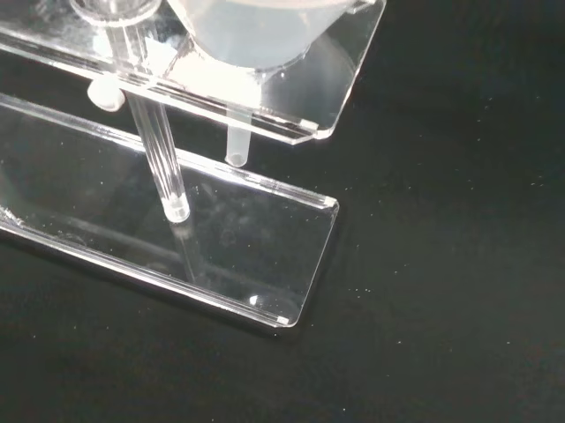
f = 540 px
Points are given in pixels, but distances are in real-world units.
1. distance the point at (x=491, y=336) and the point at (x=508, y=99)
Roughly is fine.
20 cm
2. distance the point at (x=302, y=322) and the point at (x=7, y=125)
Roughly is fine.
26 cm
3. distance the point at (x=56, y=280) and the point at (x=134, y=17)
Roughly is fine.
19 cm
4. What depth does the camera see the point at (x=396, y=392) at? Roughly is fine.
30 cm
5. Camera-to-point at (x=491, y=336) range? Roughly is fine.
32 cm
